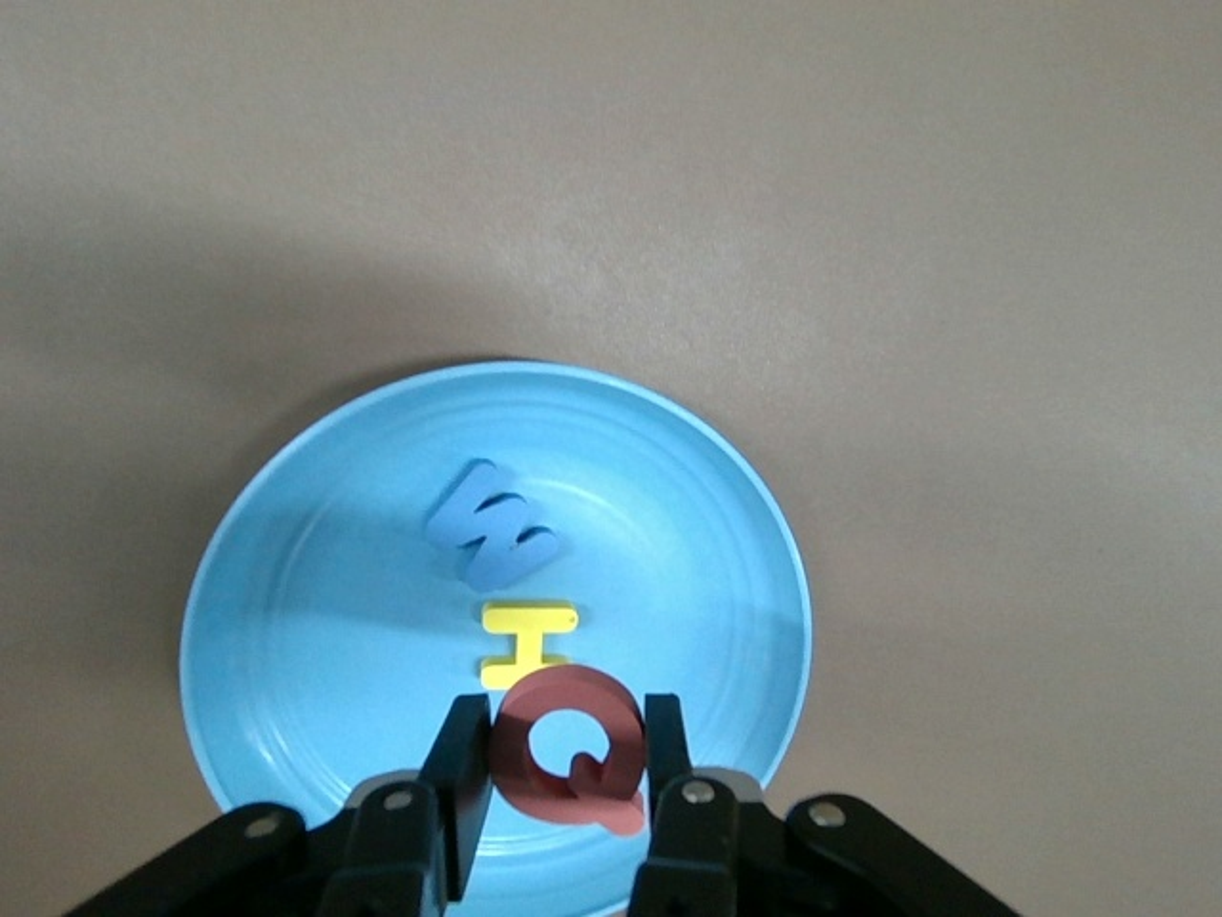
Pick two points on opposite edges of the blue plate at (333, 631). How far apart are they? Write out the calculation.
True span ≈ 18.7 cm
Edges: (188, 613), (798, 556)
Apparent span = √((798 − 188)² + (613 − 556)²) = 613 px
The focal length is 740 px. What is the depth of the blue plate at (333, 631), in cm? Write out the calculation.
Depth = focal length × true span / apparent span = 740 × 18.7 / 613 = 22.6 cm
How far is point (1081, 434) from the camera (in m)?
0.281
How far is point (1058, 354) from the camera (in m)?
0.272
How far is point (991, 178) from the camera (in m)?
0.255
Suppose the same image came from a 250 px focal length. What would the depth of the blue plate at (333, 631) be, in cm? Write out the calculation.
Depth = focal length × true span / apparent span = 250 × 18.7 / 613 = 7.6 cm
